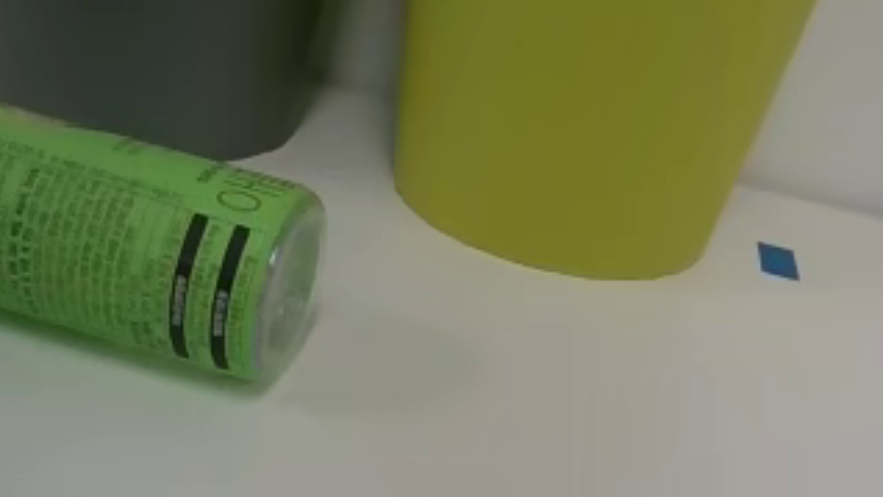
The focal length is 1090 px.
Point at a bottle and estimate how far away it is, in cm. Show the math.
Pixel: (217, 267)
Endpoints: (32, 317), (82, 132)
Apparent size = √((82 - 32)² + (317 - 132)²) = 192 px
Real size ≈ 5.9 cm
Distance from the camera = focal length × real size / apparent size = 1090 × 5.9 / 192 = 33.5 cm
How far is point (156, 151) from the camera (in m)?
0.336
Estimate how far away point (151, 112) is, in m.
0.469
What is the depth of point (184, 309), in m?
0.320
